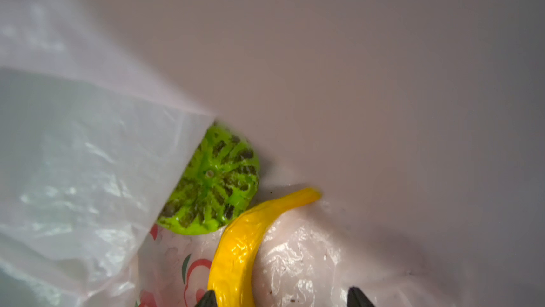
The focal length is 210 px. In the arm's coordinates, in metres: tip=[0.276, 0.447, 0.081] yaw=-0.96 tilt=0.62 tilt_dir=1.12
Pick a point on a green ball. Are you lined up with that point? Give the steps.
Green ball: pixel (214, 182)
Going straight down, the gripper lands at: (306, 255)
Error right in the picture ≈ -0.054 m
Error up in the picture ≈ 0.050 m
Picture right, in the arm's axes = (cos(yaw), sin(yaw)) = (cos(-0.96), sin(-0.96)) = (0.574, -0.819)
Picture up, in the arm's axes = (-sin(yaw), cos(yaw)) = (0.819, 0.574)
Move = error right × picture right + error up × picture up = -0.054 × (0.574, -0.819) + 0.050 × (0.819, 0.574) = (0.010, 0.073) m
Goal = tip + move = (0.276, 0.447) + (0.010, 0.073) = (0.286, 0.520) m
Length of the move = √(0.010² + 0.073²) = 0.074 m
Lined up (within 0.02 m)? 0.074 ≥ 0.02, so no
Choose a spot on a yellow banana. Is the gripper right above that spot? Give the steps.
Yellow banana: pixel (237, 268)
Going straight down, the gripper lands at: (306, 255)
Error right in the picture ≈ -0.041 m
Error up in the picture ≈ -0.004 m
Picture right, in the arm's axes = (cos(yaw), sin(yaw)) = (cos(-0.96), sin(-0.96)) = (0.574, -0.819)
Picture up, in the arm's axes = (-sin(yaw), cos(yaw)) = (0.819, 0.574)
Move = error right × picture right + error up × picture up = -0.041 × (0.574, -0.819) + (-0.004) × (0.819, 0.574) = (-0.027, 0.031) m
Goal = tip + move = (0.276, 0.447) + (-0.027, 0.031) = (0.249, 0.478) m
Length of the move = √((-0.027)² + 0.031²) = 0.041 m
Lined up (within 0.02 m)? 0.041 ≥ 0.02, so no
